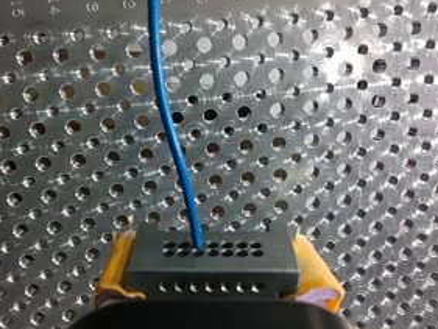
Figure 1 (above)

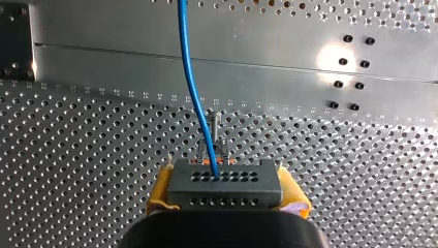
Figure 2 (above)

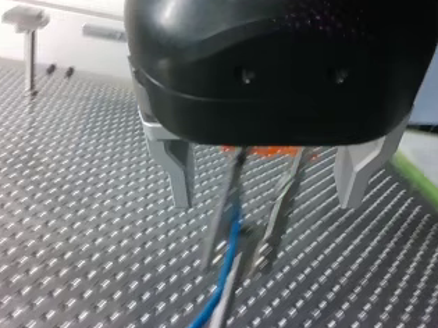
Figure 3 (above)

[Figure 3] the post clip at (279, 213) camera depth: 17.2 centimeters
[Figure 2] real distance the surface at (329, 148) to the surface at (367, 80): 10.9 centimeters
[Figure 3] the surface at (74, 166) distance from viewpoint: 45.1 centimeters
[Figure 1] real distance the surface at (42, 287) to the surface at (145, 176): 9.7 centimeters
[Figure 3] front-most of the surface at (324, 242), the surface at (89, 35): the surface at (324, 242)
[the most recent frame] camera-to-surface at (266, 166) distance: 55.1 centimeters
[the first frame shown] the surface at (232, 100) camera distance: 27.6 centimeters
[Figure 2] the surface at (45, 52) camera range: 41.7 centimeters
